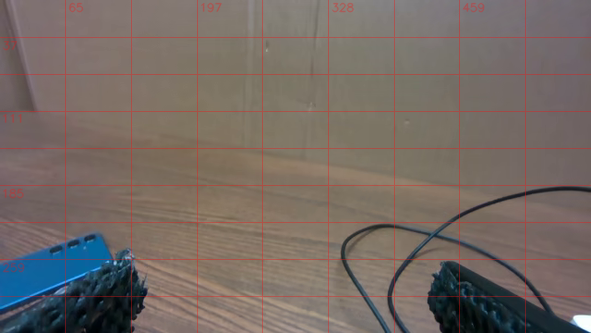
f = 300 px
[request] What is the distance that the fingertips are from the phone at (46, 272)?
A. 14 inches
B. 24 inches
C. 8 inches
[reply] A
